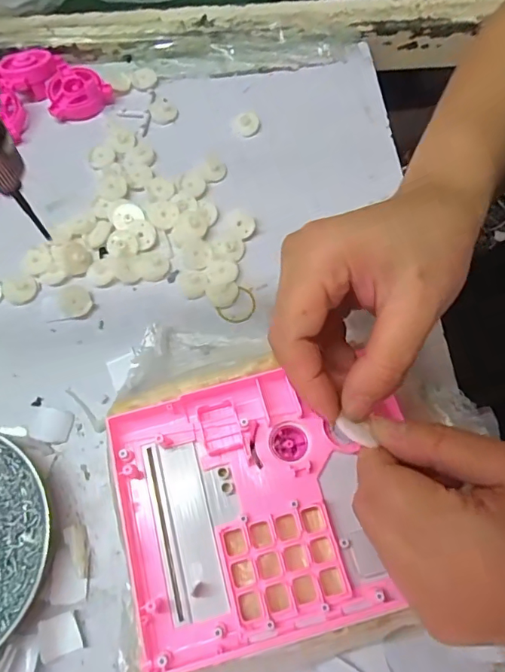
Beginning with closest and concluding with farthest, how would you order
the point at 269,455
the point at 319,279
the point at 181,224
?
the point at 319,279, the point at 269,455, the point at 181,224

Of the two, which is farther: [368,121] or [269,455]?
[368,121]

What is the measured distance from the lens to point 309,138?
0.41m

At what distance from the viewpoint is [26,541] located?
0.922ft

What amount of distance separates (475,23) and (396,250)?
15.00 inches

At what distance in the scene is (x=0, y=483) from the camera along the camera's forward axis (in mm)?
287

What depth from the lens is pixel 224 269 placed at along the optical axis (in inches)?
13.89

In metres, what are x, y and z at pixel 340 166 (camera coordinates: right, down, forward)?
(0.072, -0.140, 0.401)

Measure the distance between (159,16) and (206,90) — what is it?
8.9 centimetres

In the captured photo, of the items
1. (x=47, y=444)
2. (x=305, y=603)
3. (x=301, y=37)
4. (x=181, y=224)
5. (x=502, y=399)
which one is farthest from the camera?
(x=301, y=37)

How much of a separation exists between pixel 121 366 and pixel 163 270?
7.9cm

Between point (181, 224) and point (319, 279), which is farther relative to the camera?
point (181, 224)

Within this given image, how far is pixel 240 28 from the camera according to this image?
1.462 feet

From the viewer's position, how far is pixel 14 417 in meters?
0.32

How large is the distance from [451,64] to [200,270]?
0.34 m

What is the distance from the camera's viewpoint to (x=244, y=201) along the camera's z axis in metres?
0.39

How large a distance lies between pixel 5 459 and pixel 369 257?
0.796 ft

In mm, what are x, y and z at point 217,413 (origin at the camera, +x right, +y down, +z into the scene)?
(-21, 46, 285)

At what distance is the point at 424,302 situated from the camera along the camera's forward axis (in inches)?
8.09

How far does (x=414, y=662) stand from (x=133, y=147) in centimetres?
41.0

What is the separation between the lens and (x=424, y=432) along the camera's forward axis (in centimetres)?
20.1

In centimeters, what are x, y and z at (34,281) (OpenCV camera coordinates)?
(-16.1, -4.1, 35.6)

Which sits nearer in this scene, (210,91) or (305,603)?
(305,603)
